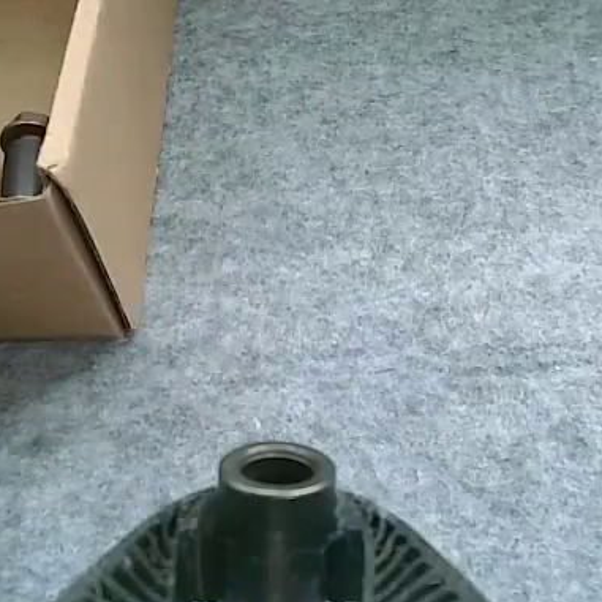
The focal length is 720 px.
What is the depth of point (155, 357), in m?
0.20
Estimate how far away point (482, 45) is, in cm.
26.2
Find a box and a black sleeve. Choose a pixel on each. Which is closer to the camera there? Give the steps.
Box: at (2, 283), depth: about 17.3 cm
Black sleeve: at (272, 585), depth: about 11.0 cm
Depths: 11.0 < 17.3
Answer: black sleeve
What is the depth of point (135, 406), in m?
0.19
